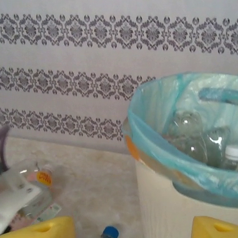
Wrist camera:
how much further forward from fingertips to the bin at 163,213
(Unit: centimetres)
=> 18.6 centimetres.
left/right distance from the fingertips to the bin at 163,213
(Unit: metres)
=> 0.043 metres right.
